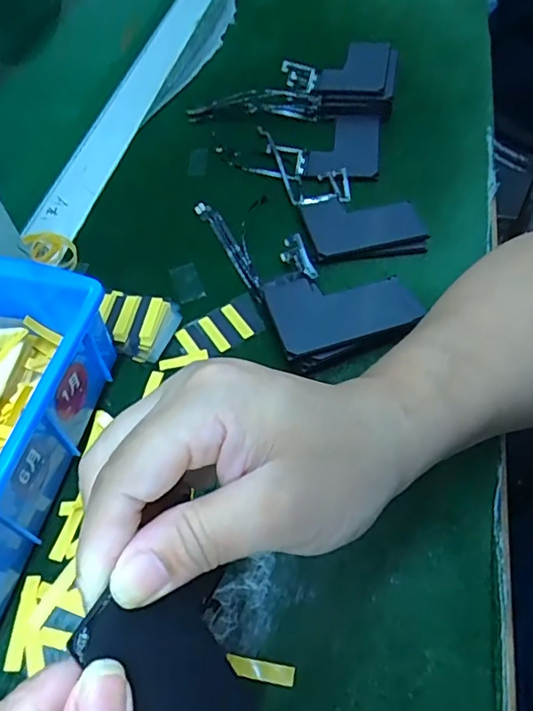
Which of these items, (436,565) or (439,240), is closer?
(436,565)

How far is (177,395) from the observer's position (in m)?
0.16

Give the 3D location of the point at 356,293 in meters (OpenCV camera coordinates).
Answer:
(0.055, -0.037, 0.329)

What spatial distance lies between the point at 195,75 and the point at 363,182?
222mm

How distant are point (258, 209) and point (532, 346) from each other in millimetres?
223

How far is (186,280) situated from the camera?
1.211 ft

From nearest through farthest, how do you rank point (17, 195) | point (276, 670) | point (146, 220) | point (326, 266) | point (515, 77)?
1. point (276, 670)
2. point (326, 266)
3. point (146, 220)
4. point (515, 77)
5. point (17, 195)

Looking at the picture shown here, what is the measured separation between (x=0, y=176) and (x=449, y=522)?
198.7cm

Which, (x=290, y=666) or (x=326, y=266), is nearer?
(x=290, y=666)

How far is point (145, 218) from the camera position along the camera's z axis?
0.42 meters

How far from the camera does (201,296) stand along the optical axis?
357mm

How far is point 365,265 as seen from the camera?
1.200 ft

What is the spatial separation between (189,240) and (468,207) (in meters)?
0.20

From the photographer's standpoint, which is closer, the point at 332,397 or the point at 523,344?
the point at 332,397

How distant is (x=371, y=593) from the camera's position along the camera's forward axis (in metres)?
0.25

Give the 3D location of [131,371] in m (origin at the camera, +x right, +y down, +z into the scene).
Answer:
(-0.081, 0.010, 0.328)

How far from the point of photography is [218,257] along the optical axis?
0.38 m

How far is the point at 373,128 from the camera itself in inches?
17.32

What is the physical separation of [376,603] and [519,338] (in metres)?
0.13

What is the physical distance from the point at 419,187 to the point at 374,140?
0.206ft

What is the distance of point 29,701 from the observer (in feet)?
0.44

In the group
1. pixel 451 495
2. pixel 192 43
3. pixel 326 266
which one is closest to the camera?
pixel 451 495

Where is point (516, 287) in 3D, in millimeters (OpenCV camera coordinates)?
(117, -32, 253)
